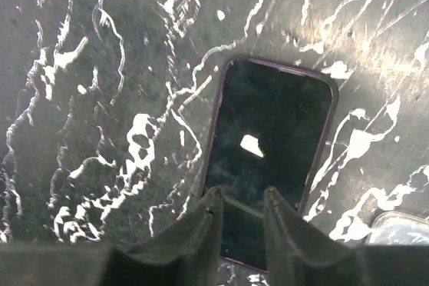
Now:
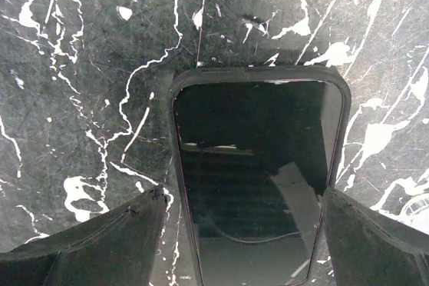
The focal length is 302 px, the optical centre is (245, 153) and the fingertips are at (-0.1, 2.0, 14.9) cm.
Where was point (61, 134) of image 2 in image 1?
[151, 80]
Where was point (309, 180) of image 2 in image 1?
[299, 160]
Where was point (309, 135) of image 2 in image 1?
[305, 118]
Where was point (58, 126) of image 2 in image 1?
[152, 73]
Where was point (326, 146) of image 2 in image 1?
[318, 131]
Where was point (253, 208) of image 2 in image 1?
[253, 170]
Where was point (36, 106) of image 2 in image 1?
[146, 57]
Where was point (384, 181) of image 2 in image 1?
[361, 187]
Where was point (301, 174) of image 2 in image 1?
[293, 152]
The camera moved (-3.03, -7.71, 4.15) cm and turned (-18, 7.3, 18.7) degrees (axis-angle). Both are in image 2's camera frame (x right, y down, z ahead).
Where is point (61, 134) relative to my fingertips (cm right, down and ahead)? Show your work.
In image 1: (151, 80)
Lens distortion: small
With the camera's turn undone = (151, 80) rotated by (18, -7.3, -18.7) degrees = (53, 11)
Shift in y = 11 - 134 = -123 px
Pixels from centre = 11 - 153 = -142 px
Depth = (focal length * move down - pixels from centre * move ahead) / shift = (302 * (-7.71) - (-142) * 4.15) / (-123) = (-2328.42 - (-589.3)) / (-123) = -1739.12 / (-123) = 14.1 cm
Right of the camera = (x - centre x) * depth / focal length = (61 - 245) * 14.1 / 302 = -8.6 cm
Down from the camera = (y - centre y) * depth / focal length = (134 - 153) * 14.1 / 302 = -0.9 cm
From the fingertips = (right, down, depth) - fingertips = (-8.6, -0.9, 14.1) - (-0.1, 2.0, 14.9) = (-8.5, -2.9, -0.8) cm
Between the fingers? no
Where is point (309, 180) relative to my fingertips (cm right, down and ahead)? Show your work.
In image 1: (299, 160)
Lens distortion: small
With the camera's turn undone = (299, 160) rotated by (18, -7.3, -18.7) degrees = (246, 52)
Shift in y = 52 - 180 = -128 px
Pixels from centre = 52 - 153 = -101 px
Depth = (focal length * move down - pixels from centre * move ahead) / shift = (302 * (-7.71) - (-101) * 4.15) / (-128) = (-2328.42 - (-419.15)) / (-128) = -1909.27 / (-128) = 14.9 cm
Right of the camera = (x - centre x) * depth / focal length = (309 - 245) * 14.9 / 302 = 3.2 cm
Down from the camera = (y - centre y) * depth / focal length = (180 - 153) * 14.9 / 302 = 1.3 cm
From the fingertips = (right, down, depth) - fingertips = (3.2, 1.3, 14.9) - (-0.1, 2.0, 14.9) = (3.3, -0.7, 0.0) cm
Between the fingers? maybe
